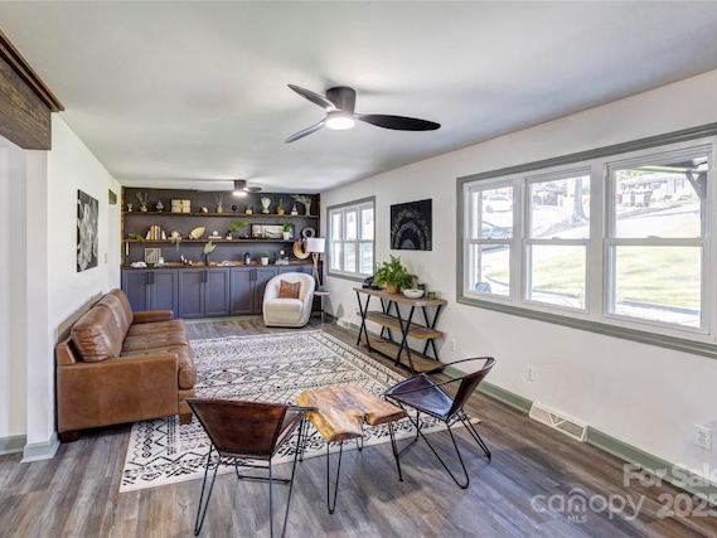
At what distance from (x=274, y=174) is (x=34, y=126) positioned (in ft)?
11.4

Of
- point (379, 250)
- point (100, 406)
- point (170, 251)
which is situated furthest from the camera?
point (170, 251)

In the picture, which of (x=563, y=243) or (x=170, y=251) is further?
(x=170, y=251)

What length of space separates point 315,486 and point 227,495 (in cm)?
51

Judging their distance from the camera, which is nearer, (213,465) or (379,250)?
(213,465)

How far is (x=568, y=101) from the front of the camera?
281cm

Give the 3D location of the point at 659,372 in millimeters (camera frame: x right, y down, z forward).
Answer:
(1885, 647, 2600)

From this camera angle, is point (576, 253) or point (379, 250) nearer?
point (576, 253)

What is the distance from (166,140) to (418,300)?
3.02m

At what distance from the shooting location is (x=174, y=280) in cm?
709

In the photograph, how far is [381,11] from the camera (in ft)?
5.64

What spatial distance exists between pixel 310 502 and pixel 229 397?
67.5 inches

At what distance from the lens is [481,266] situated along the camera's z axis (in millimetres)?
4199

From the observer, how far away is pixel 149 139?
3763 mm

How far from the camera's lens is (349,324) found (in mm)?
6780

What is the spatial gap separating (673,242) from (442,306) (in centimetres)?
236

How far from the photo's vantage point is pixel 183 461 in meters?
2.67

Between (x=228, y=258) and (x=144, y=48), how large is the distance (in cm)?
616

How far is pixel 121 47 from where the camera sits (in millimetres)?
2001

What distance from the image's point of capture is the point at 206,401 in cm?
187

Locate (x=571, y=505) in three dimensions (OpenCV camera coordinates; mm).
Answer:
(1176, 1310, 2285)

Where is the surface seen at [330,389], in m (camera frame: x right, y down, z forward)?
(-0.19, 0.83, 2.80)

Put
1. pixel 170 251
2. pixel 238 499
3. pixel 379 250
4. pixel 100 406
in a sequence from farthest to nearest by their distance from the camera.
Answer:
pixel 170 251
pixel 379 250
pixel 100 406
pixel 238 499
